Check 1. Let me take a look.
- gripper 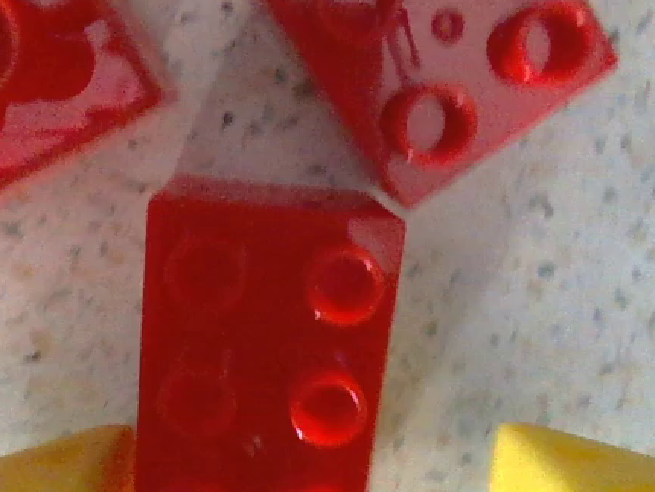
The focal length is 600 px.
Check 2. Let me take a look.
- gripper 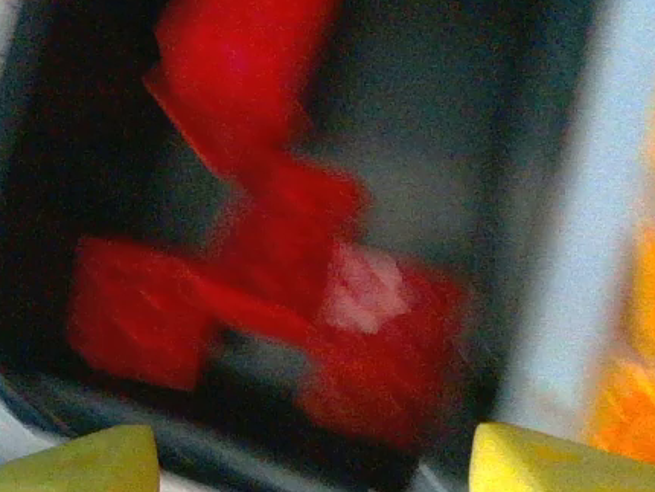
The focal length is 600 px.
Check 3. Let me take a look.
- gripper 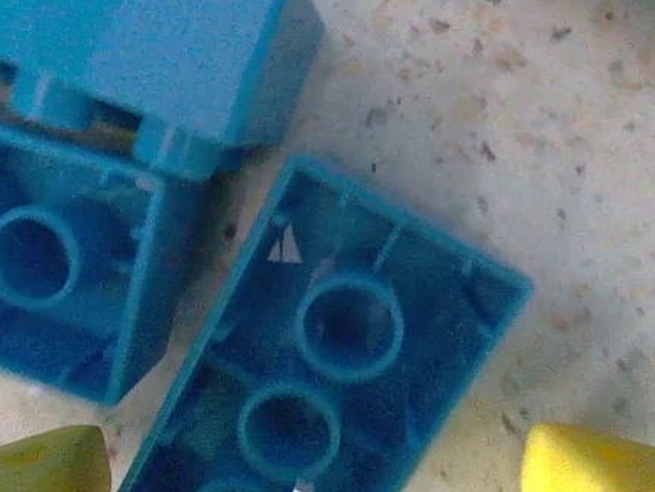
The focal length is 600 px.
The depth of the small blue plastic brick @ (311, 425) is 8.2 centimeters.
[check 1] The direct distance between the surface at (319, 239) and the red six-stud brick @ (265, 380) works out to 1.9 centimeters.
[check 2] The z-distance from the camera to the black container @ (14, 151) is 12.8 centimeters.
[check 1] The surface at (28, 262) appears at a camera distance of 8.8 centimeters.
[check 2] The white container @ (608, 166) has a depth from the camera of 10.0 centimeters.
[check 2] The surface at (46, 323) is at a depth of 15.5 centimeters.
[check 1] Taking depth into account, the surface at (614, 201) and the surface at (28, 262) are 9.2 centimeters apart.
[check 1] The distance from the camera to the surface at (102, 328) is 9.2 centimeters.
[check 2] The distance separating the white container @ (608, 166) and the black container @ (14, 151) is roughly 12.0 centimeters.
